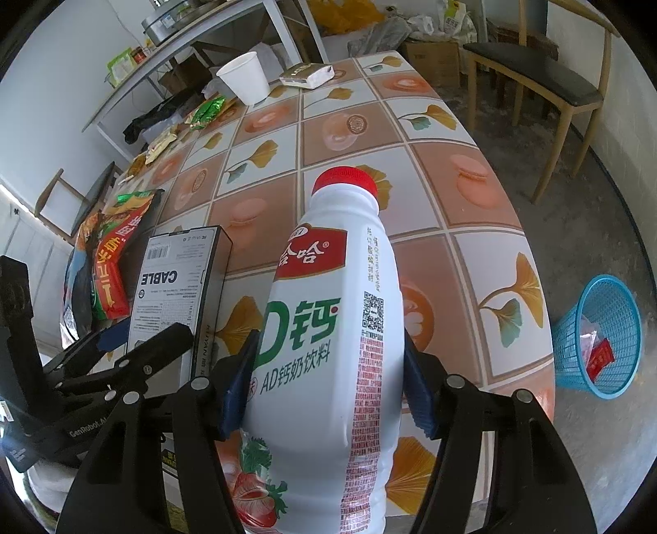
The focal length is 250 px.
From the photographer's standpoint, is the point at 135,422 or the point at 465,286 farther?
the point at 465,286

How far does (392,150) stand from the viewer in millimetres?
194

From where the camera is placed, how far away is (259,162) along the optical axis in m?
0.245

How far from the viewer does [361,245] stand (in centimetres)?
10.2

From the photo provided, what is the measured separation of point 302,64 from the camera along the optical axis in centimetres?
31.5

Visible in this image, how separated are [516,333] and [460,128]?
201 mm

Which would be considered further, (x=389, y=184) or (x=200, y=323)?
(x=389, y=184)

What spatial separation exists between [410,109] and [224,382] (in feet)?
0.932

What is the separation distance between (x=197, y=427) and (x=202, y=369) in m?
0.105

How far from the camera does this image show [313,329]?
0.084 m

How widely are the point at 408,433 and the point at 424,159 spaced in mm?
193

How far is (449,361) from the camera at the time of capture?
0.114 metres

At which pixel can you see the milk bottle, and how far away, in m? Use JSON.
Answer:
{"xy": [328, 328], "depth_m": 0.082}

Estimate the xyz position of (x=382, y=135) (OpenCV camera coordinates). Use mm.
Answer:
(53, -125, 208)

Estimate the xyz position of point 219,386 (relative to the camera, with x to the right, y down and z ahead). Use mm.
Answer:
(-36, 39, 73)

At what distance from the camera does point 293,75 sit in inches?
11.95

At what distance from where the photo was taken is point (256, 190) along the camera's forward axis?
222 mm

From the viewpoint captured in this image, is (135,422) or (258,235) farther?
(258,235)

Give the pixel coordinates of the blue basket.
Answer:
(566, 336)
